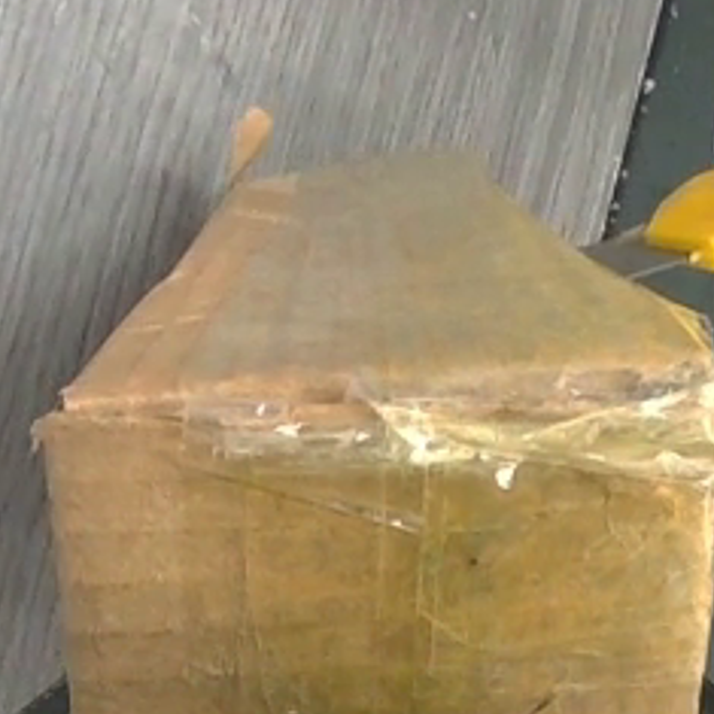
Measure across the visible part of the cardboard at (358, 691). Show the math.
Real size ≈ 4.9 cm
Opposite edges: (71, 691), (697, 691)
Apparent size = 697 − 71 = 626 px
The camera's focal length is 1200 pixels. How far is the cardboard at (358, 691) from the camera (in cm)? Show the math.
Distance from the camera = focal length × real size ÷ apparent size = 1200 × 4.9 ÷ 626 = 9.4 cm
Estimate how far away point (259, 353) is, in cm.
9.4
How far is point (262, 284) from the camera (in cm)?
12.2
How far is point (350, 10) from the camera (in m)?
0.283
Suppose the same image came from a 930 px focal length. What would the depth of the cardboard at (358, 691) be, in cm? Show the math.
Distance from the camera = focal length × real size ÷ apparent size = 930 × 4.9 ÷ 626 = 7.3 cm
